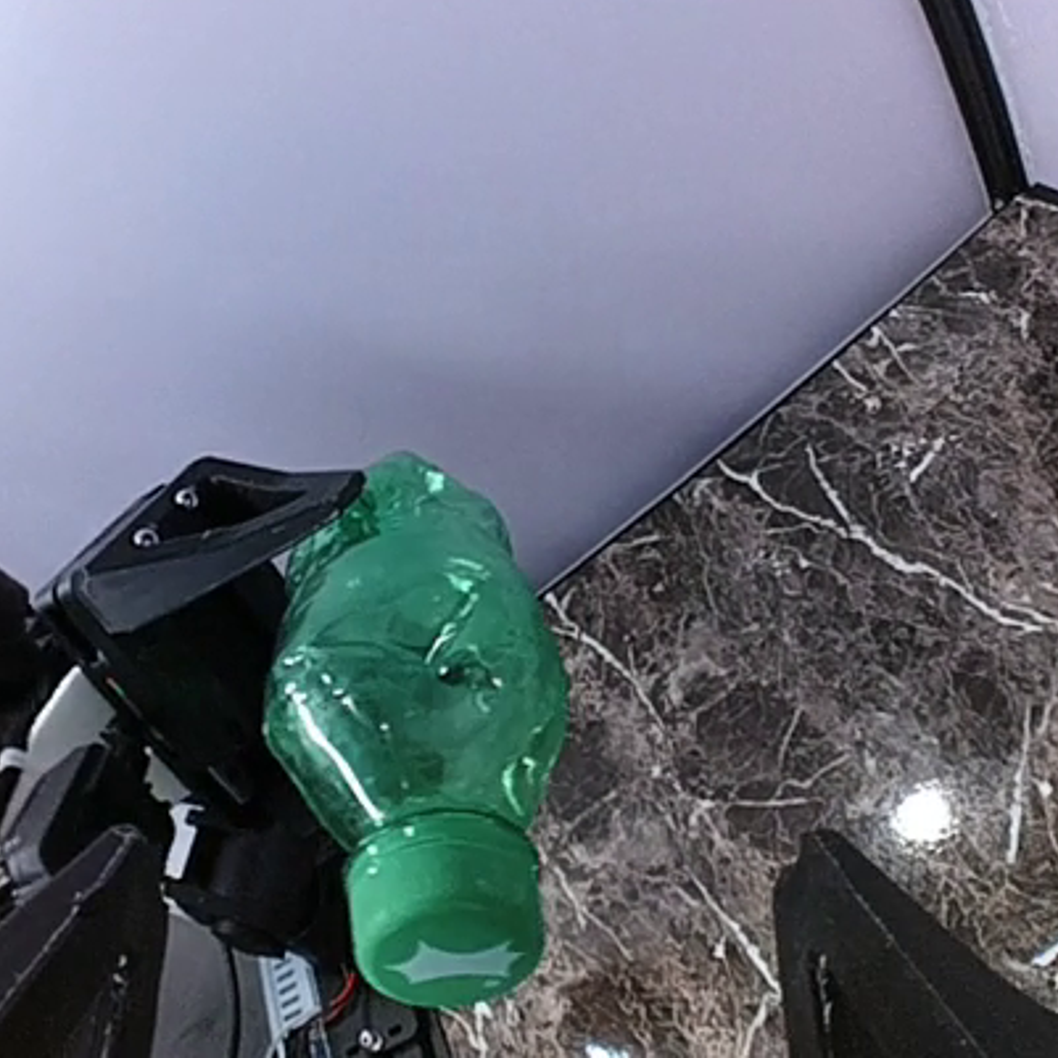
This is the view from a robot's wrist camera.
Question: Report the depth value at the green cap. Use cm. No need to be exact.
Answer: 12

Question: Width across the green bottle, please. Use cm. No need to be exact.
Answer: 6

